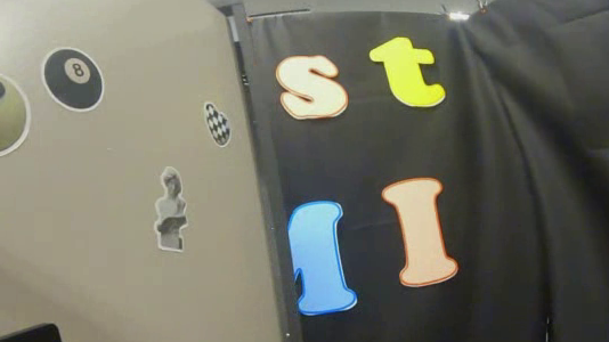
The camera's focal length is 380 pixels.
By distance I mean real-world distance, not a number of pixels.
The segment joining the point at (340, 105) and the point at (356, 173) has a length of 21.9 centimeters.
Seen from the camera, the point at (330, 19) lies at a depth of 108.4 centimeters.
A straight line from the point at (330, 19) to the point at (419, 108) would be 41.7 centimeters long.
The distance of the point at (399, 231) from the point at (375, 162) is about 21.0 centimeters.
